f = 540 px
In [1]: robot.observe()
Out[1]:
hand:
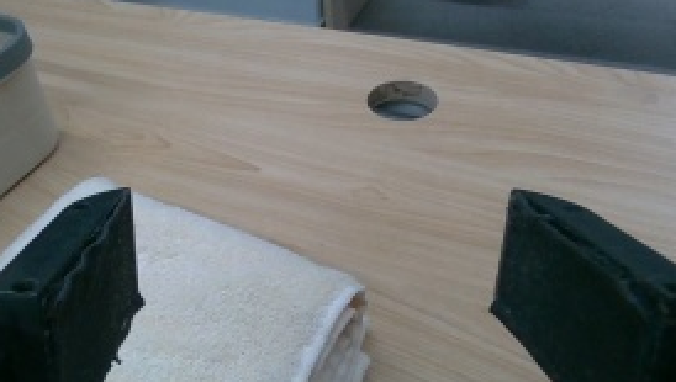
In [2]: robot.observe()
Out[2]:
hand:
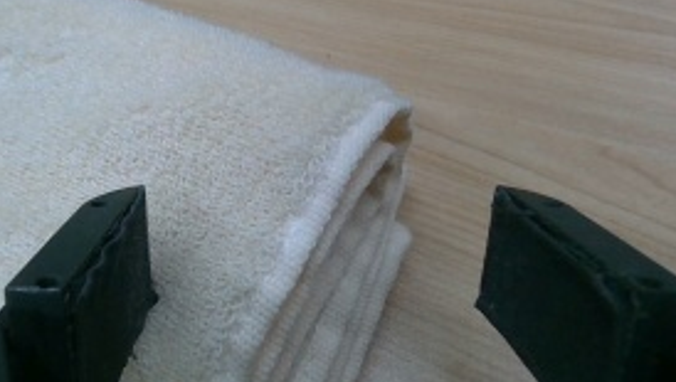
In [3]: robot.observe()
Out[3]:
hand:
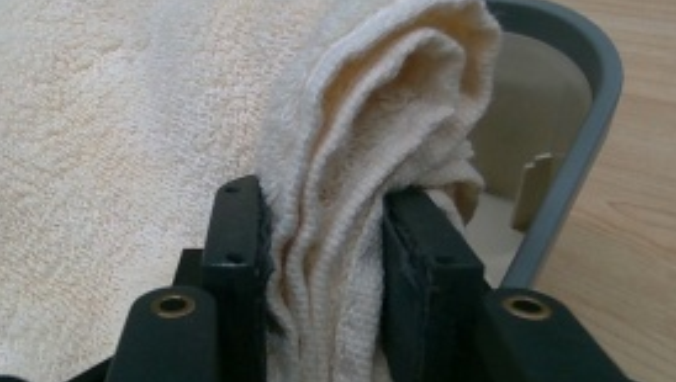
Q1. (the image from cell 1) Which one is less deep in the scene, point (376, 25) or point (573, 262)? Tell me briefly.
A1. Depth-wise, of point (376, 25) and point (573, 262), the nearer is point (573, 262).

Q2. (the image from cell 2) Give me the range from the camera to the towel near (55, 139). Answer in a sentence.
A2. Along the camera's viewing axis, the towel near (55, 139) is 107 mm out.

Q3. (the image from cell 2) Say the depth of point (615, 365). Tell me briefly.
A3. Point (615, 365) appears at a camera distance of 72 mm.

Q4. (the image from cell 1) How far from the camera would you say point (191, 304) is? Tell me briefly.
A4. Point (191, 304) lies at roughly 208 mm from the camera.

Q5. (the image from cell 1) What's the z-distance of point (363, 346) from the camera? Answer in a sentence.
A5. The estimated depth of point (363, 346) from the camera is 251 mm.

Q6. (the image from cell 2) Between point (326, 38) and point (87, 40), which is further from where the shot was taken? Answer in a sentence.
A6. In terms of distance to the camera, between point (87, 40) and point (326, 38) the larger belongs to point (326, 38).

